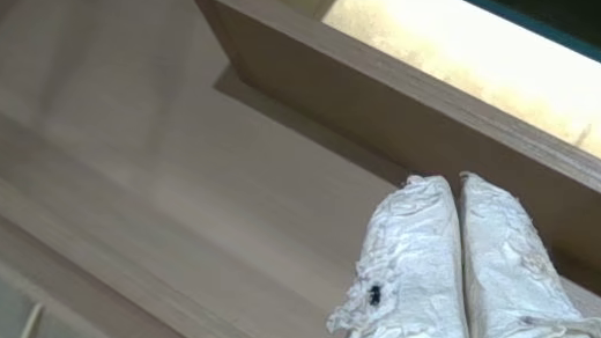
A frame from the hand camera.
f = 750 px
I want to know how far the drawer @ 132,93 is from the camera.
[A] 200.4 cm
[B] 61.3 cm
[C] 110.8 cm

B

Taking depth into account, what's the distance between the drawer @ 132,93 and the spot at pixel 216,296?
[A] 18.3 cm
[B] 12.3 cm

A

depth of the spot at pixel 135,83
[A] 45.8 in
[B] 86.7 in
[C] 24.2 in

C

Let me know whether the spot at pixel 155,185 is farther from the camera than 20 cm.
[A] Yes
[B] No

A

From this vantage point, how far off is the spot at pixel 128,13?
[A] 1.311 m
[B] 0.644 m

B

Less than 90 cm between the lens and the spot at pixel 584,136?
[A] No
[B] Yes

B

